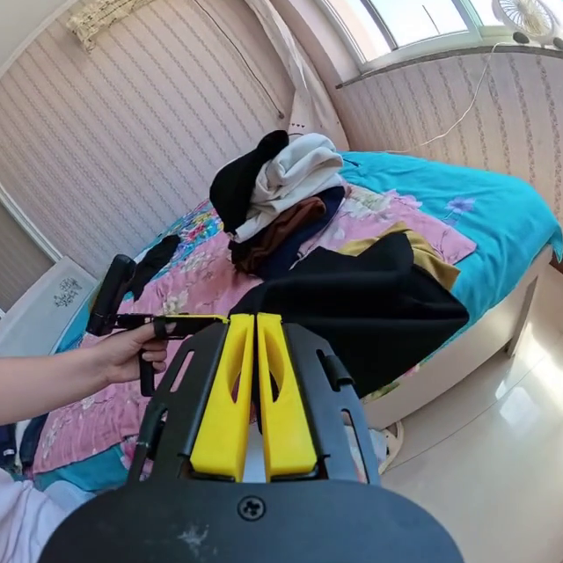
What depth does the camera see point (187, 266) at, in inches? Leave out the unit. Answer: 43.8
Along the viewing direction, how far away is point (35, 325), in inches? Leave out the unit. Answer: 50.4
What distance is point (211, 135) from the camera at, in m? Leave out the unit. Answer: 1.935
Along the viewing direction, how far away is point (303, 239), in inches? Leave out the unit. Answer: 28.5
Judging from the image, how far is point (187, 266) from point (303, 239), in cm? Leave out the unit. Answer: 63.7
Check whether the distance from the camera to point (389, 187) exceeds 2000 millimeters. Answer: no
